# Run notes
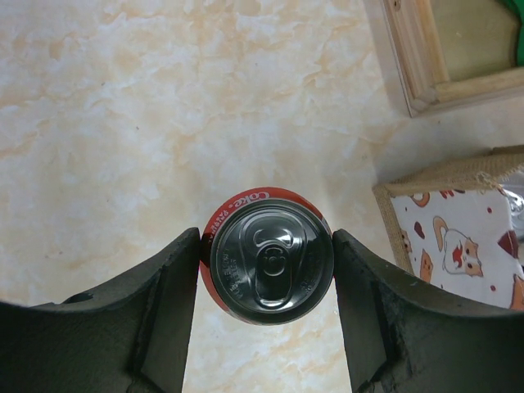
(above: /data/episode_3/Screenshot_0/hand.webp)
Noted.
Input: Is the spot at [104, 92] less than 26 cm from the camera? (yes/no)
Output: no
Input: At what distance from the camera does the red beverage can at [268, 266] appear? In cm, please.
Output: I'd estimate 13.4 cm.
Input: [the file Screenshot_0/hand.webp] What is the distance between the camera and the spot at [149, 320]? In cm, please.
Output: Approximately 8.3 cm.
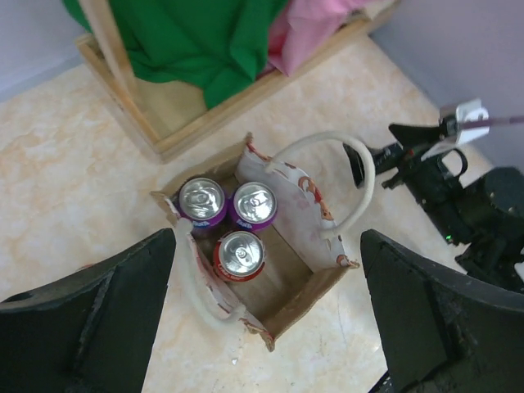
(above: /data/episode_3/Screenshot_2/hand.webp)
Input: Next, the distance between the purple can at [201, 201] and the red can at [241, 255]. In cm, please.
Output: 8.0 cm
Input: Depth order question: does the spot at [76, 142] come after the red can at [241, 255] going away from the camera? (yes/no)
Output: yes
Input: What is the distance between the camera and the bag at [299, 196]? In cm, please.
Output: Somewhere near 41.7 cm.
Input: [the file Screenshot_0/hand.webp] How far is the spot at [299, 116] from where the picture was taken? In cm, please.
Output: Maybe 32.6 cm.
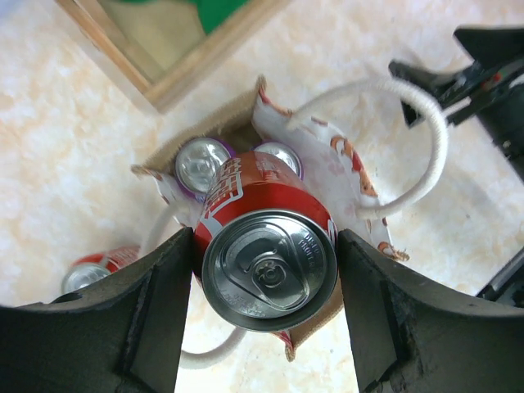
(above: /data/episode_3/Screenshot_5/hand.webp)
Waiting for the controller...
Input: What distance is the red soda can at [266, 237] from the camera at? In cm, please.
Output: About 12.6 cm from the camera.
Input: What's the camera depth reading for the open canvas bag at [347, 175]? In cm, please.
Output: Looks like 31.0 cm.
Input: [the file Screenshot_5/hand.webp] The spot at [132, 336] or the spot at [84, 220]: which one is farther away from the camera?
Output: The spot at [84, 220], by depth.
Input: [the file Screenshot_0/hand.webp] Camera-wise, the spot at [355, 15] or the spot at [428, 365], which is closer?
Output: The spot at [428, 365] is nearer the lens.
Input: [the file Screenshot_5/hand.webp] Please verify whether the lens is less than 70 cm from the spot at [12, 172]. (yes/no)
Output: yes
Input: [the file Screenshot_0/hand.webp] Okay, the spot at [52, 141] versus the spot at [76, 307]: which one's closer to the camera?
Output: The spot at [76, 307], I think.
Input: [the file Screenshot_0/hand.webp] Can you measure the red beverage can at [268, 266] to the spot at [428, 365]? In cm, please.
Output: Straight line: 7.9 cm.
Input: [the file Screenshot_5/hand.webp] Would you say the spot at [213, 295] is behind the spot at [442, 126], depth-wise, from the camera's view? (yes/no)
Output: no
